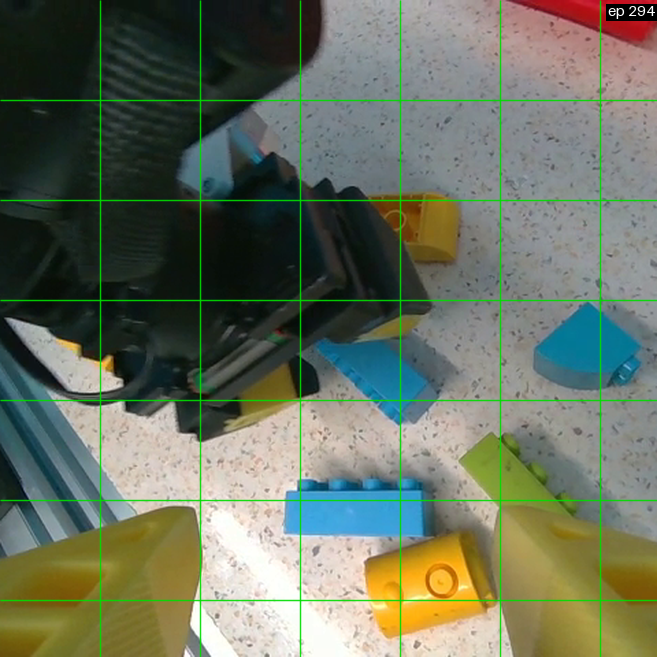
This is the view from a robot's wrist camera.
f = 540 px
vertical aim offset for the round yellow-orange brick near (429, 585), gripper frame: 0.114 m down
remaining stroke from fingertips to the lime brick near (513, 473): 0.102 m
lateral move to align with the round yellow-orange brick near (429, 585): 0.035 m to the right
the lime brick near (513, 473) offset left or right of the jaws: 0.070 m to the right
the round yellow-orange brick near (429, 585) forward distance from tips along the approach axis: 0.080 m
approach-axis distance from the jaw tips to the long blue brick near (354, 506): 0.109 m
